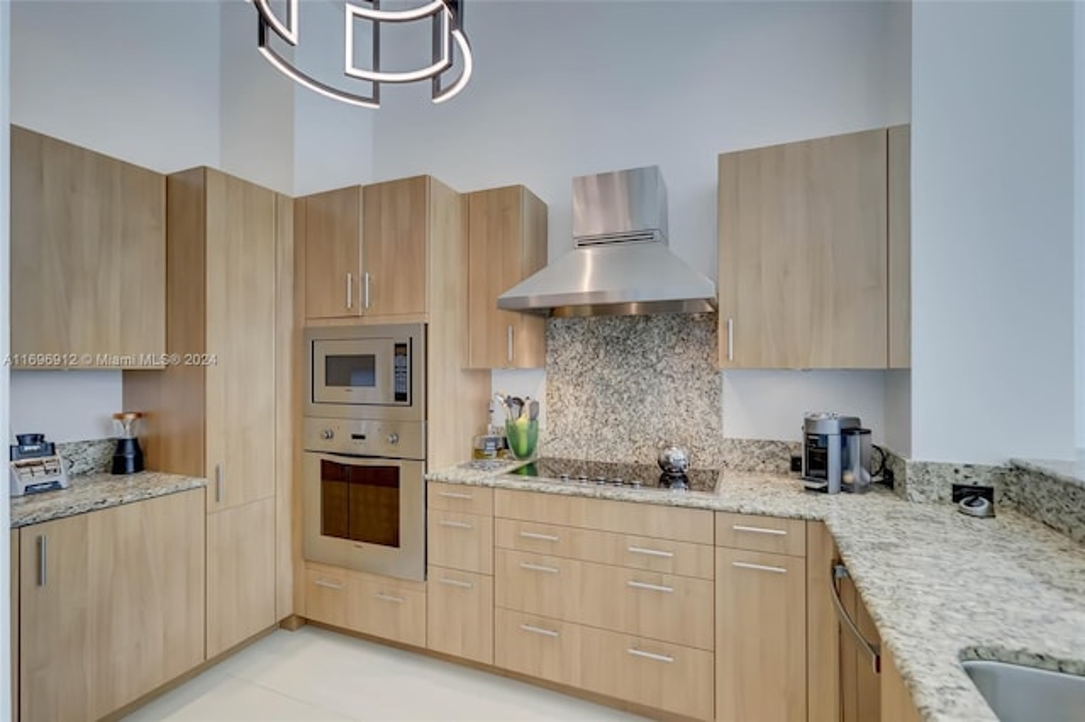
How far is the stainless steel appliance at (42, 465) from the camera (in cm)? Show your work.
Opposite edges: (36, 433), (36, 493)
Physical size ≈ 23.8 cm
Size in pixels = 493 − 433 = 60 px
Focal length ≈ 520 px
Distance from the camera = focal length × physical size / size in pixels = 520 × 23.8 / 60 = 206.3 cm
